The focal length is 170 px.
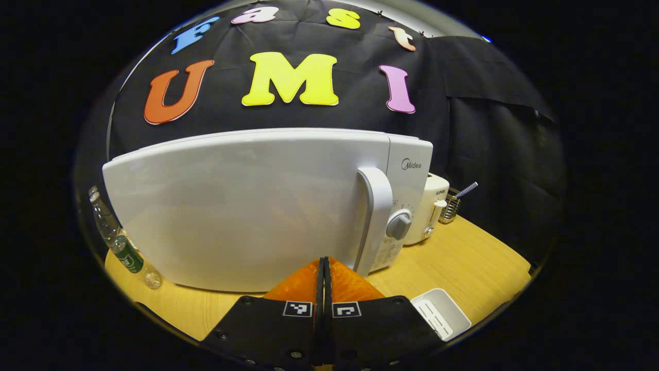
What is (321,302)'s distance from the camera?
7.0cm

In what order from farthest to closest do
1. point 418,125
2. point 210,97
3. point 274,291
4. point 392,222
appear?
point 418,125
point 210,97
point 392,222
point 274,291

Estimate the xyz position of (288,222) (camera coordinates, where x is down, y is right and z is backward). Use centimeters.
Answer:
(3.2, -3.2, -12.9)

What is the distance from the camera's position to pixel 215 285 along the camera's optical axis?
139 millimetres

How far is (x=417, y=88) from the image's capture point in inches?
22.44

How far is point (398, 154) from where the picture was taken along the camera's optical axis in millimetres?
139

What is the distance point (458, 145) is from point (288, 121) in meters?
0.901

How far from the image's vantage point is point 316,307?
65 mm

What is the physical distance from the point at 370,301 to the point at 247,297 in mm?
65

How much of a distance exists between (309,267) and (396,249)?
0.155 m

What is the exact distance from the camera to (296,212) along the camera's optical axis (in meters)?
0.127

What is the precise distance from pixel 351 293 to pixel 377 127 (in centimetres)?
63.1

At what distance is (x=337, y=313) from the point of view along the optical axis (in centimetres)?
5.5

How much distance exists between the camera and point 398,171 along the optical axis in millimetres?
146

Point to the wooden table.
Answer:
(463,263)

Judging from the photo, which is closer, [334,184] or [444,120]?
[334,184]

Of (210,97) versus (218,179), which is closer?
(218,179)

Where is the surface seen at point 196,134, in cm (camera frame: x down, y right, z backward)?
(-19.3, -41.2, -37.0)
